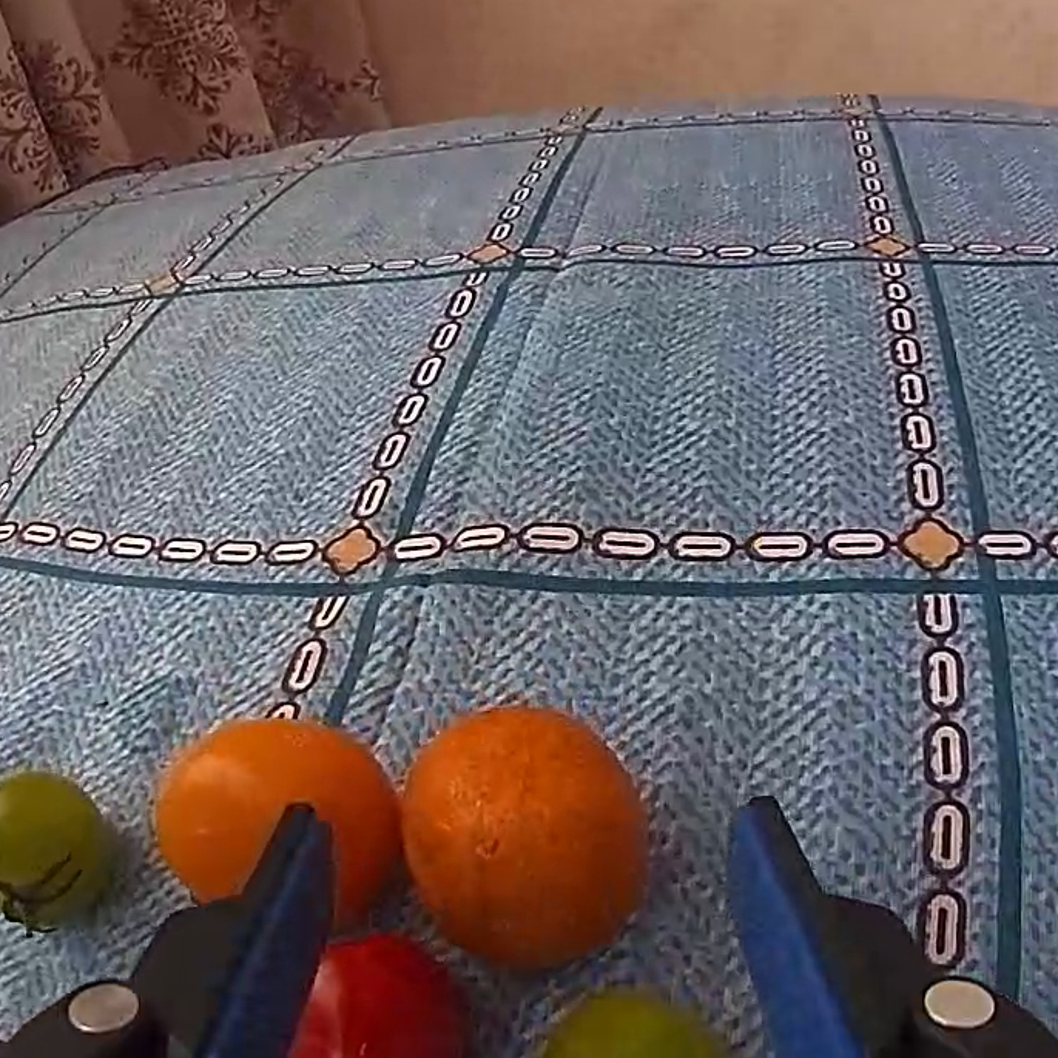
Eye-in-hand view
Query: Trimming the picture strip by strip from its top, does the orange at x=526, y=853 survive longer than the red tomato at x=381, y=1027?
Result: no
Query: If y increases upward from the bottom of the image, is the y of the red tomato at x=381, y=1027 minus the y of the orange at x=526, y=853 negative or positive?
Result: negative
